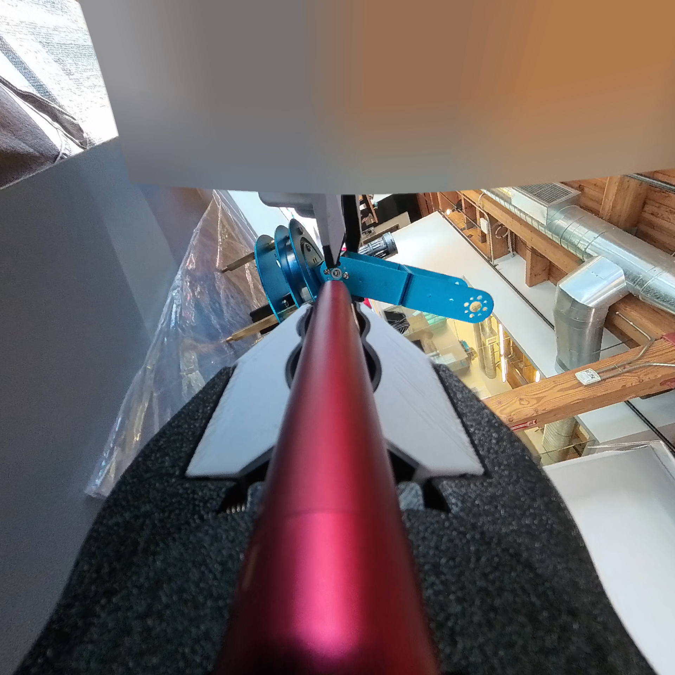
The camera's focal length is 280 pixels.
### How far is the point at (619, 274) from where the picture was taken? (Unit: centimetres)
It's about 249.4 cm away.

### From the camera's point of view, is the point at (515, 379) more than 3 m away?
yes

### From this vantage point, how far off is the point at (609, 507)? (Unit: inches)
Roughly 14.3 in.

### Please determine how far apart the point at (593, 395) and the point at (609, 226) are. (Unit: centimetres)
~165.7 cm

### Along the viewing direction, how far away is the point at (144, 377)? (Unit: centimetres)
13.4 cm.

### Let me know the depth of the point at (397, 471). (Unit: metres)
0.067 m or so.

